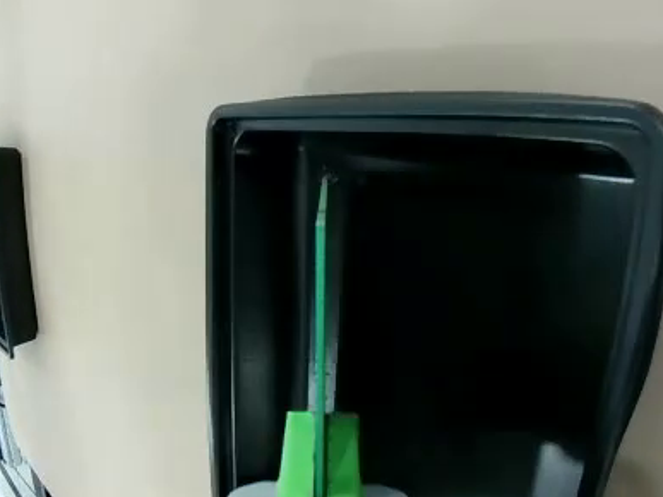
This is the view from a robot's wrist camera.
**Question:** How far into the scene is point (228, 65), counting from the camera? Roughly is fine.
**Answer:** about 0.23 meters

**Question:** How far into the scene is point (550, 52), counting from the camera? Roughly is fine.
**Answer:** about 0.13 meters

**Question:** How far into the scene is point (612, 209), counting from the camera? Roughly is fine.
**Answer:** about 0.13 meters

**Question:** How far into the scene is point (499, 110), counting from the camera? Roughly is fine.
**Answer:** about 0.11 meters

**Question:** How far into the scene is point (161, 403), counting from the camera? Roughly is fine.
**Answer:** about 0.31 meters

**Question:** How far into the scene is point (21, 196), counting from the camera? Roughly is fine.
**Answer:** about 0.47 meters

